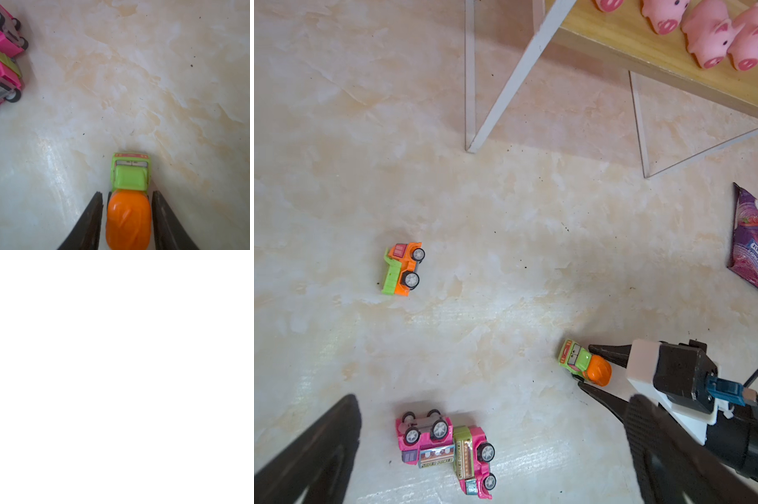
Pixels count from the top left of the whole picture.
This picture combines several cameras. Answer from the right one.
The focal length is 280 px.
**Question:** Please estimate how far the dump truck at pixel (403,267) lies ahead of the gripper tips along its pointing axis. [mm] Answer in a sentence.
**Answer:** In the pointing direction, the distance still to close between the jaws and the dump truck at pixel (403,267) is 156 mm.

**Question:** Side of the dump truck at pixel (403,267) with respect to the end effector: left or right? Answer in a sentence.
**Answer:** The dump truck at pixel (403,267) lies to the gripper's left.

